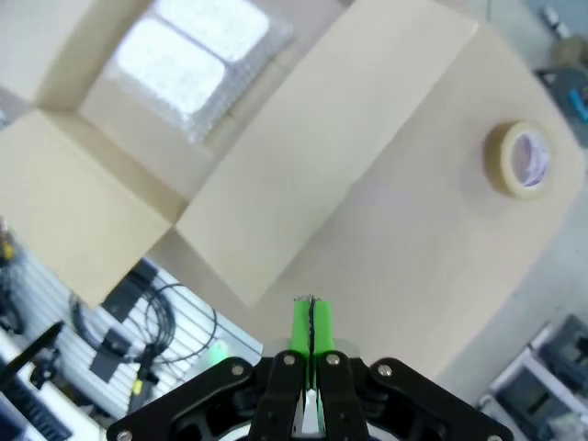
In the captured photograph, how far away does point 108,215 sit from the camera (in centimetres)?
30.0

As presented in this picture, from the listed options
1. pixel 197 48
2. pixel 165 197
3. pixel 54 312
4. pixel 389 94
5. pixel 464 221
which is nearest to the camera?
pixel 389 94

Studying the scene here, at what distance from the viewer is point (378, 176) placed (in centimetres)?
42.7

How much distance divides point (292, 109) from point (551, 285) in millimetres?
1827

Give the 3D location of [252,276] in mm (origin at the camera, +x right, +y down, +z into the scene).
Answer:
(-39, 41, 289)

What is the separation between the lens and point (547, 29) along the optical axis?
3.807 feet

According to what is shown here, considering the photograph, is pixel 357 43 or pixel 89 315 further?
pixel 89 315

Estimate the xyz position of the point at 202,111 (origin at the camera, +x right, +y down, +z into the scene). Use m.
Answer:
(-0.105, -0.131, 0.348)

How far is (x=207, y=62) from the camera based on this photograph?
1.064 ft

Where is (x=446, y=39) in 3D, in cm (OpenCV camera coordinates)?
(13.2, -16.7, 24.2)

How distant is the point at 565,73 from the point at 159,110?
1382mm

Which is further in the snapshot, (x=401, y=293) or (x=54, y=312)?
(x=54, y=312)

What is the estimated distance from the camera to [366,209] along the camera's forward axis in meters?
0.44

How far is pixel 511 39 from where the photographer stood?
3.886 ft

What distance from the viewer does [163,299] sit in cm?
60.4

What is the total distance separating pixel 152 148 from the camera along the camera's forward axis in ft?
1.34

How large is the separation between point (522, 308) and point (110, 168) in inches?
72.17

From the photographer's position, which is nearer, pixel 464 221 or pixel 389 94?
pixel 389 94

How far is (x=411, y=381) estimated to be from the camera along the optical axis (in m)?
0.09

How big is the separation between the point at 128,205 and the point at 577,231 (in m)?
2.00

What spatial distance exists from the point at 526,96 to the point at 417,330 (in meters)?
0.41

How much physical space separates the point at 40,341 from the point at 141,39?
53.3 centimetres

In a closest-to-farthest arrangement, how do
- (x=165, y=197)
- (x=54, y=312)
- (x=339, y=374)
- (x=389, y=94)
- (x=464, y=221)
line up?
1. (x=339, y=374)
2. (x=389, y=94)
3. (x=165, y=197)
4. (x=464, y=221)
5. (x=54, y=312)
